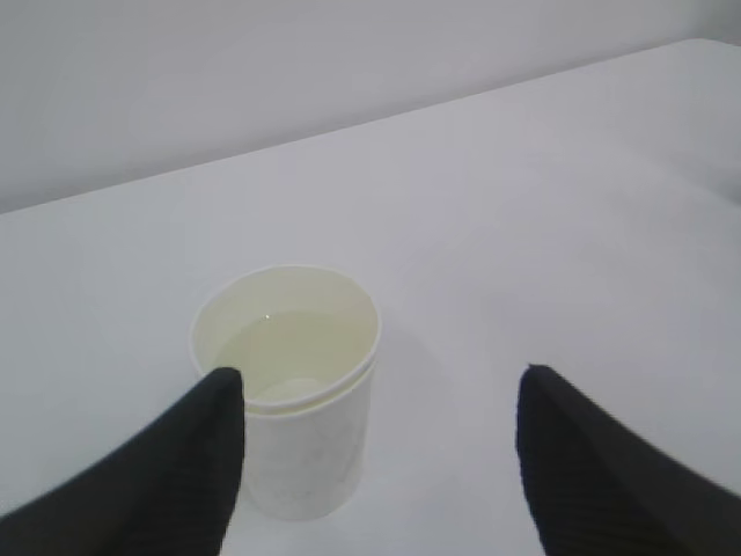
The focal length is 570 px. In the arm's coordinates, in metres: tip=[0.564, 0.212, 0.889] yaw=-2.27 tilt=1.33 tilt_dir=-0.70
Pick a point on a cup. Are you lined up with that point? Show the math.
Cup: pixel (291, 405)
Going straight down, the gripper lands: below the picture
Gap right in the picture ≈ -0.028 m
Gap up in the picture ≈ 0.041 m
Picture right, in the arm's axes = (cos(yaw), sin(yaw)) = (cos(-2.27), sin(-2.27)) = (-0.644, -0.765)
Picture up, in the arm's axes = (-sin(yaw), cos(yaw)) = (0.765, -0.644)
Move = gap right * picture right + gap up * picture up = -0.028 * (-0.644, -0.765) + 0.041 * (0.765, -0.644) = (0.049, -0.005) m
Target = tip + move = (0.564, 0.212) + (0.049, -0.005) = (0.613, 0.207) m
Distance to move = sqrt(0.049^2 + (-0.005)^2) = 0.049 m
Lined up (within 0.02 m)? 0.049 >= 0.02, so no
